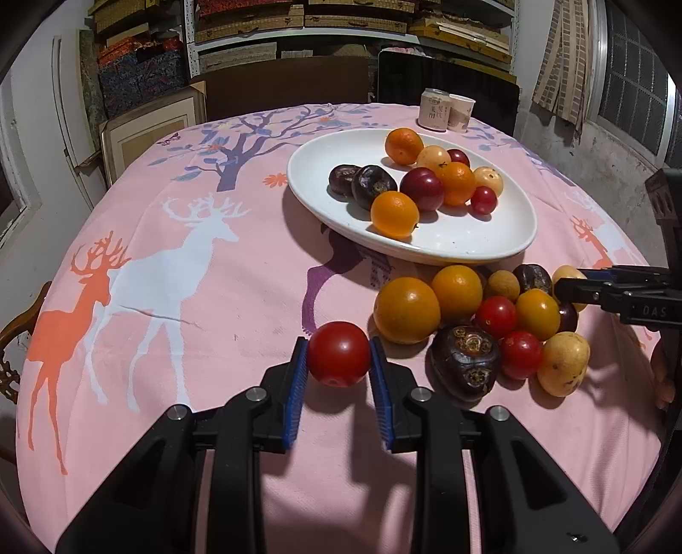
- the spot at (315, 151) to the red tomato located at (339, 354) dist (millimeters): 243
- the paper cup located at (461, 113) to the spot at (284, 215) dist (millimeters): 489
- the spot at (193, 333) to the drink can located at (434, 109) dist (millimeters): 554
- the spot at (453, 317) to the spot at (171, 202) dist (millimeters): 295
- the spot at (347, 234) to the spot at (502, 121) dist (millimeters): 1806
